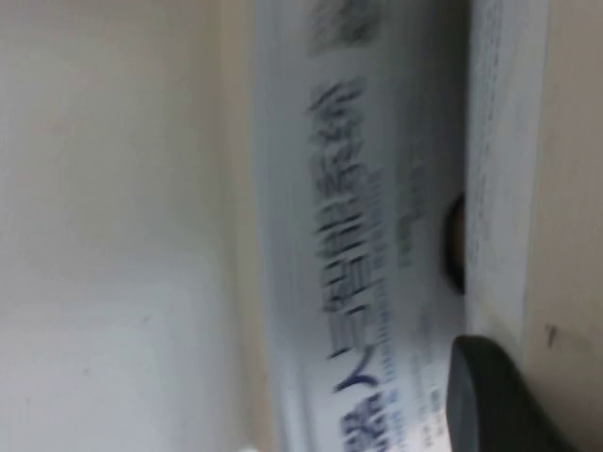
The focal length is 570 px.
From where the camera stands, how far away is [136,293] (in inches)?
8.65

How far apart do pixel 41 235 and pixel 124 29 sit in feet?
0.27

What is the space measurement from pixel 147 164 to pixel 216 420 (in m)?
0.11

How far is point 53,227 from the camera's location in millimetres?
199

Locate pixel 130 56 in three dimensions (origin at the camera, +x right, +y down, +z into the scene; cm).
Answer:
(-6.3, -6.7, 21.6)

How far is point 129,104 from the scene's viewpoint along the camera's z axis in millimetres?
216

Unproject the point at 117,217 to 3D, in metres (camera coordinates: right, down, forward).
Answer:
(-0.068, -0.006, 0.214)

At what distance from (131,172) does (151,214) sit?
0.058 feet

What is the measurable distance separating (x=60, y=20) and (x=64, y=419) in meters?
0.14

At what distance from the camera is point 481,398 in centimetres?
8.7

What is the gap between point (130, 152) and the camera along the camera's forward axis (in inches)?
8.52

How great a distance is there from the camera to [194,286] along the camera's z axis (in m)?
0.24

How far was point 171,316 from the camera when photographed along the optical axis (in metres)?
0.23

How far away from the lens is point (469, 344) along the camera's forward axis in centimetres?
10.6

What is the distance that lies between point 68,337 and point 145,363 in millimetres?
33

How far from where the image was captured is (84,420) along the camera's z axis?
0.21 m

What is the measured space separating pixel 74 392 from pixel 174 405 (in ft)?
0.14

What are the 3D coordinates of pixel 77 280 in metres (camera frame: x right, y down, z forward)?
(-0.079, 0.017, 0.205)
